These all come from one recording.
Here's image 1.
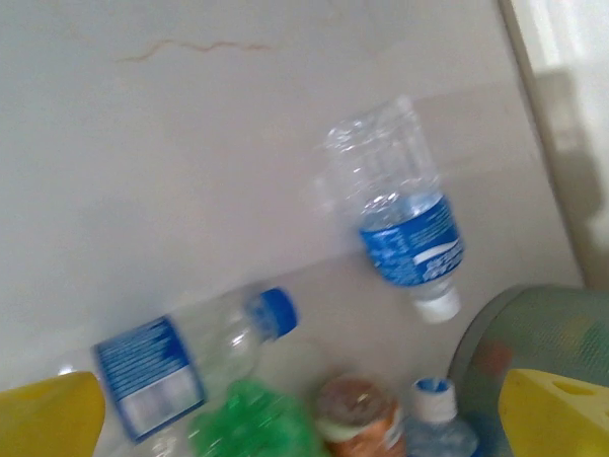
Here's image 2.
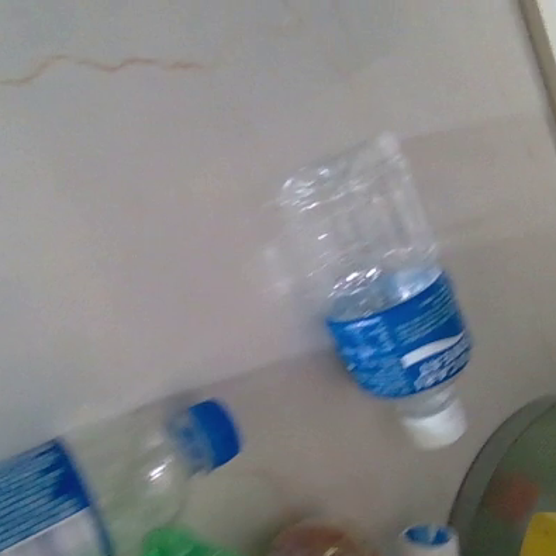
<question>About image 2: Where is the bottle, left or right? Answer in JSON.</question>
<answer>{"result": "right"}</answer>
